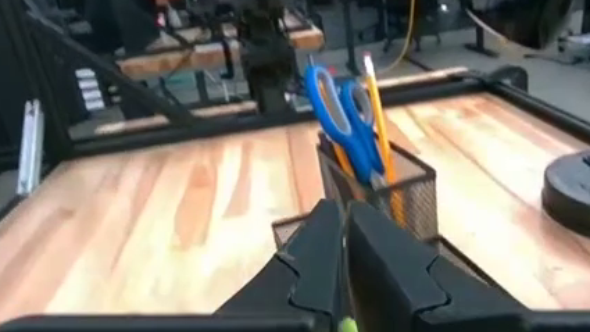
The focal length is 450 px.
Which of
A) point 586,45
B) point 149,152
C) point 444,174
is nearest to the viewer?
point 444,174

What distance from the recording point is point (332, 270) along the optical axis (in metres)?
0.072

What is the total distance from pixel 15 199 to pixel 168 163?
0.684 ft

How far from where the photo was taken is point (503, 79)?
73.9 centimetres

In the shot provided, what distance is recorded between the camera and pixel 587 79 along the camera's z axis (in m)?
3.258

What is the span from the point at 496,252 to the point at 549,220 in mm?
70

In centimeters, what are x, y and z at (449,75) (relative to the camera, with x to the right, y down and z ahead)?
(28.5, -16.7, 81.9)

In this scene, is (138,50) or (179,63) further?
(138,50)

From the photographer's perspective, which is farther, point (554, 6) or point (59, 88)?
point (59, 88)

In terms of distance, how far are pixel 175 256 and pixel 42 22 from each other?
44.9cm

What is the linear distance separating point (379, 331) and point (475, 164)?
483 mm

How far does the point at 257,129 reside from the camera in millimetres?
757

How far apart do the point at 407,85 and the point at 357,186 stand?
1.719ft

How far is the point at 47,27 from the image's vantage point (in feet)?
2.178

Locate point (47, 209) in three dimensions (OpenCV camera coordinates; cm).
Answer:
(-31.6, 5.5, 58.8)

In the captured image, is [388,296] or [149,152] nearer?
[388,296]

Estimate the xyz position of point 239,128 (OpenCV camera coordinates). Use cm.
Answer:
(-9.1, -6.3, 75.2)

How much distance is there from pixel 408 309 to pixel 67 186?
67.4 centimetres

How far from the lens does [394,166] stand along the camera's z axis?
1.128ft

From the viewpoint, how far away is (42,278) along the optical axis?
443 millimetres

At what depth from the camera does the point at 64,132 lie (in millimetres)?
733

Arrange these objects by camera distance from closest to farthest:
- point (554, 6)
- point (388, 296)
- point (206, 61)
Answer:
point (388, 296) < point (554, 6) < point (206, 61)

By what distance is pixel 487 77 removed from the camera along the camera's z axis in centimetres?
75.5
